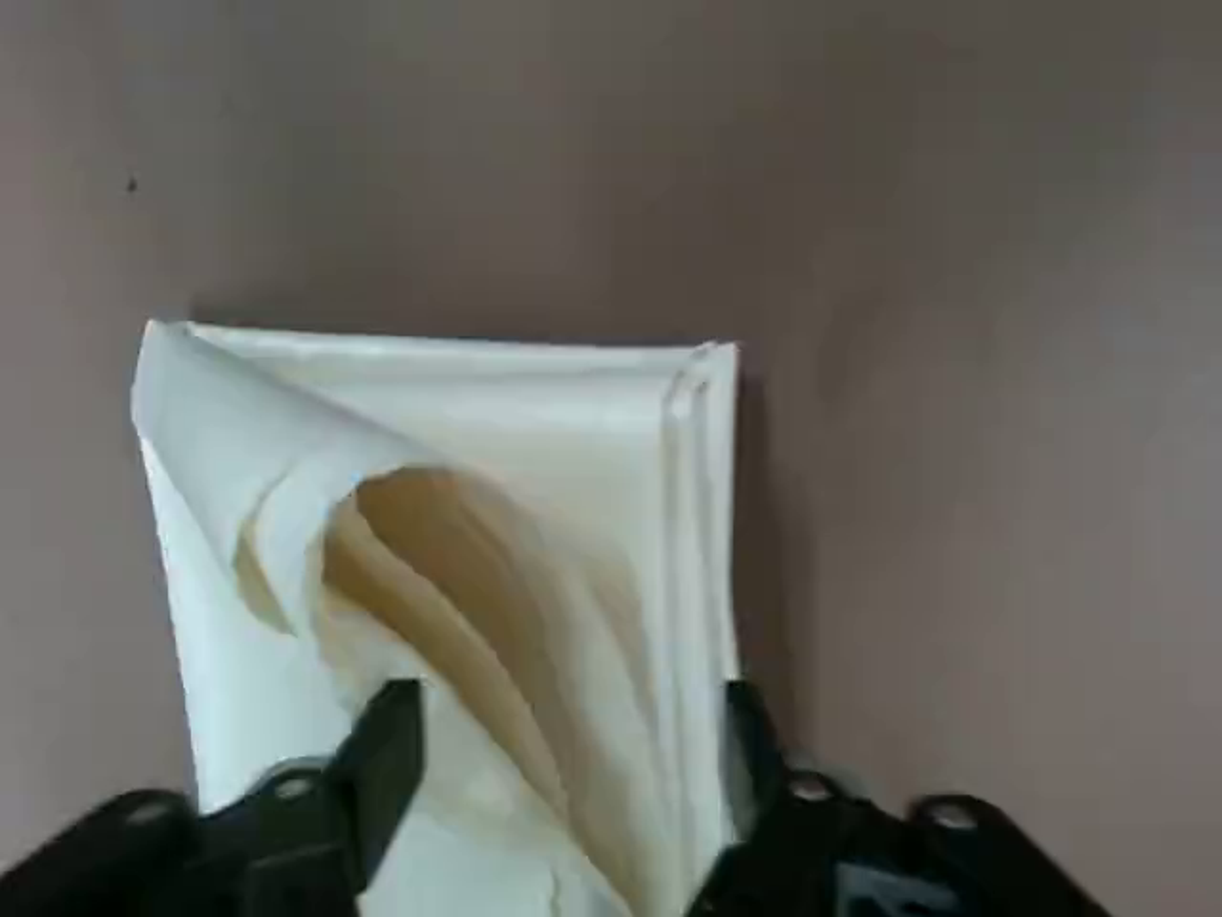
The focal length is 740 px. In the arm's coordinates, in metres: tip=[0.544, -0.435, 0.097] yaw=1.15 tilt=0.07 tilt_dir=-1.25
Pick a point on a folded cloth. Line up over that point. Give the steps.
Folded cloth: pixel (575, 392)
Spot straight below the gripper: (603, 594)
Error right in the image: about -0.008 m
Error up in the image: about 0.061 m
Image right, in the arm's axes = (cos(yaw), sin(yaw)) = (cos(1.15), sin(1.15)) = (0.408, 0.913)
Image up, in the arm's axes = (-sin(yaw), cos(yaw)) = (-0.913, 0.408)
Move = error right * image right + error up * image up = -0.008 * (0.408, 0.913) + 0.061 * (-0.913, 0.408) = (-0.059, 0.018) m
Target = tip + move = (0.544, -0.435) + (-0.059, 0.018) = (0.485, -0.417) m
Distance to move = sqrt((-0.059)^2 + 0.018^2) = 0.062 m
Lined up before the move (within 0.02 m)? 0.062 >= 0.02, so no
